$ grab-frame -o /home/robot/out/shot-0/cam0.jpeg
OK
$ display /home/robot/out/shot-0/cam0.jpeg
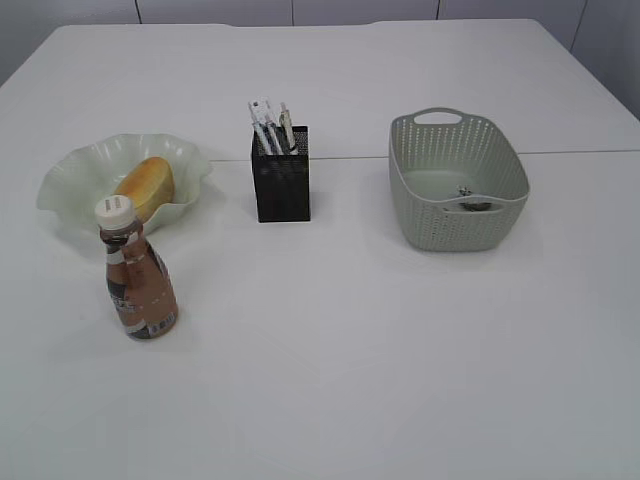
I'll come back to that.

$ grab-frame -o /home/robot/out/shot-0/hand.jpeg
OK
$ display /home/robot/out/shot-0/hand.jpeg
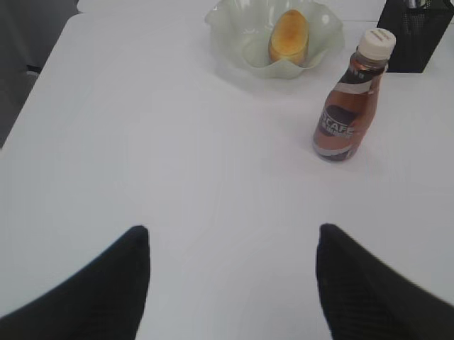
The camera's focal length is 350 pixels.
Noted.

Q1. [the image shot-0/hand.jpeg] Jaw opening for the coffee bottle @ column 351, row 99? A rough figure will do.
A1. 2 inches

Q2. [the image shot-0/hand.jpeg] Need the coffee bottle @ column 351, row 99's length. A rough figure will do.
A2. 6 inches

